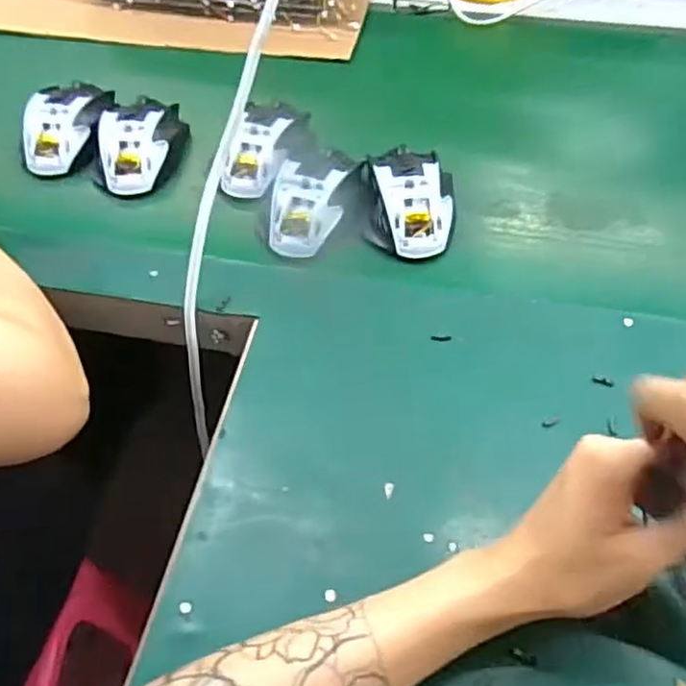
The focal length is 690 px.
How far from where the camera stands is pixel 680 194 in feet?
2.730

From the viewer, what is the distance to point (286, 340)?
1.561 ft

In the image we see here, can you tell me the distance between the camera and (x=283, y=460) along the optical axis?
423 millimetres

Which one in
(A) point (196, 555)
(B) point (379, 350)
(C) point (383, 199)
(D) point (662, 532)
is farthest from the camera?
(C) point (383, 199)

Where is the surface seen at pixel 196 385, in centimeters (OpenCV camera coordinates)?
(-11.3, 3.3, 52.8)

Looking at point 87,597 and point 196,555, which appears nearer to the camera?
point 196,555

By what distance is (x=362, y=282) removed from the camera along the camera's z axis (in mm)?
509

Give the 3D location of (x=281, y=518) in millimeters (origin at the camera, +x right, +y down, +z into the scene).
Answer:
(-35, 101, 401)

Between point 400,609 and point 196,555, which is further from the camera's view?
point 196,555

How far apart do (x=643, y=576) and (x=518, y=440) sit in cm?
12.4

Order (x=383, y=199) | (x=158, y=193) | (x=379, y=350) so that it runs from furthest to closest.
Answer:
1. (x=158, y=193)
2. (x=383, y=199)
3. (x=379, y=350)

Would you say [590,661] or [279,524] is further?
[279,524]

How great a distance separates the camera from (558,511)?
332mm

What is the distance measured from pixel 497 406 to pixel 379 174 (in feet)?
0.684

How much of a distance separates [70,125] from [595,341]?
472mm

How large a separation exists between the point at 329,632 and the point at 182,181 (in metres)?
0.408

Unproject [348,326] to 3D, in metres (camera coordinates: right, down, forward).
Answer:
(0.004, -0.012, 0.484)

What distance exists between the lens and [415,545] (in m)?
0.391

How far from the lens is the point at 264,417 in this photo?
1.450ft

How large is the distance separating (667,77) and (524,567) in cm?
67.5

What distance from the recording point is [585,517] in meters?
0.324

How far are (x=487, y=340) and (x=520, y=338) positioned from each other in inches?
0.89

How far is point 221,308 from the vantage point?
0.495m
